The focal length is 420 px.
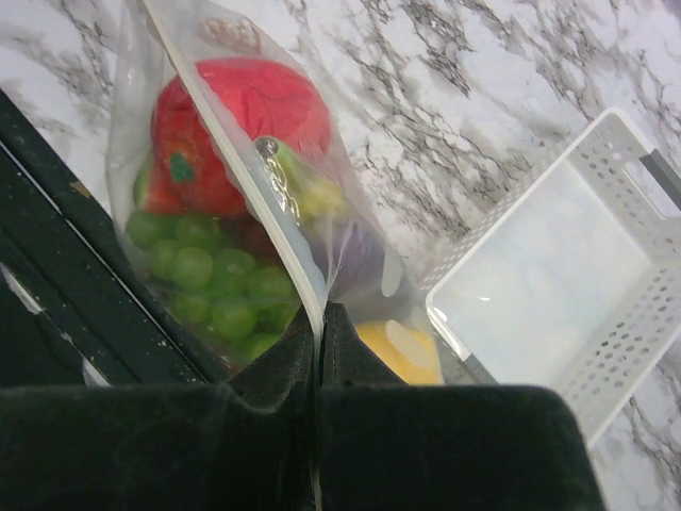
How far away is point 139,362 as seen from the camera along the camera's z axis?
1.244ft

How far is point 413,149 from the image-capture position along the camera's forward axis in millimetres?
450

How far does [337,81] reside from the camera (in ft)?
1.440

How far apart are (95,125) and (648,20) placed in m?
0.670

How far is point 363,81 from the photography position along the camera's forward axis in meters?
0.445

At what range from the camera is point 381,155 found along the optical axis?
44.3 centimetres

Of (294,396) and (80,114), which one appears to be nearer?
(294,396)

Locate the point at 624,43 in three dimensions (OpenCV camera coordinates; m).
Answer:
(0.356, -0.274, 0.523)

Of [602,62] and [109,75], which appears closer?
[109,75]

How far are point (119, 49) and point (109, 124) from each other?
2.91 inches

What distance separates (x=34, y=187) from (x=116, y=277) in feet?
0.353

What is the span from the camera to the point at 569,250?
47.9 centimetres

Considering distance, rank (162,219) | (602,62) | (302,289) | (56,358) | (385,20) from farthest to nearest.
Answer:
(602,62), (385,20), (56,358), (162,219), (302,289)

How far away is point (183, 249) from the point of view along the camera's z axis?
170 millimetres

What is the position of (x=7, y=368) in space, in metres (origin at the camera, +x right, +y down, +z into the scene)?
(-0.289, 0.095, 0.355)

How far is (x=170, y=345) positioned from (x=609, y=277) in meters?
0.488

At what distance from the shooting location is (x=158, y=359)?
1.256 feet

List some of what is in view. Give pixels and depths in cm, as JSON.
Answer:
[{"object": "zipper", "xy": [233, 152], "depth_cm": 12.0}]
